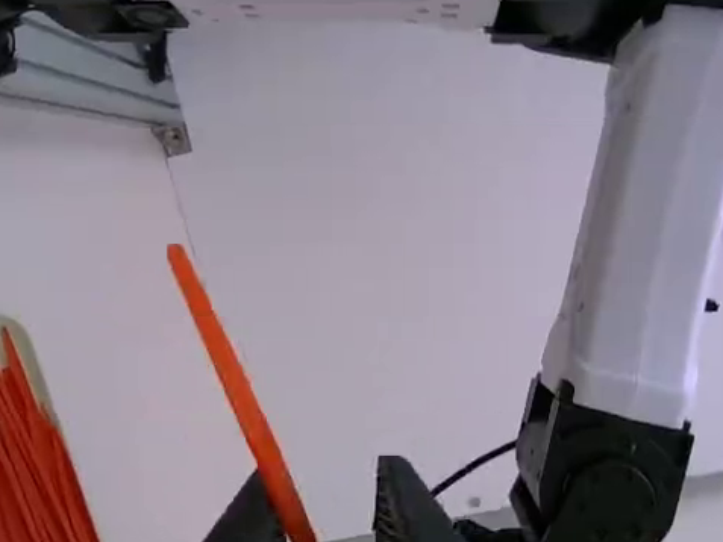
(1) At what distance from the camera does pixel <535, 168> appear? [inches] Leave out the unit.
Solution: 30.9
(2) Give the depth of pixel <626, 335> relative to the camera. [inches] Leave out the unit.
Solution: 10.4
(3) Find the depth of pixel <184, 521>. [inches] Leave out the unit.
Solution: 23.8
